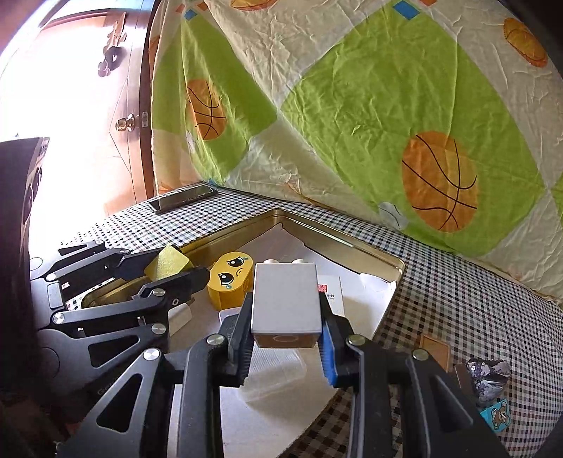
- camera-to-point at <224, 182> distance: 0.487 m.
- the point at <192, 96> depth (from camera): 0.404 m.
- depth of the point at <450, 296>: 0.238 m.
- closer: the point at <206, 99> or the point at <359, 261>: The point at <359, 261>.
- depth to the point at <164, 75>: 0.403 m.
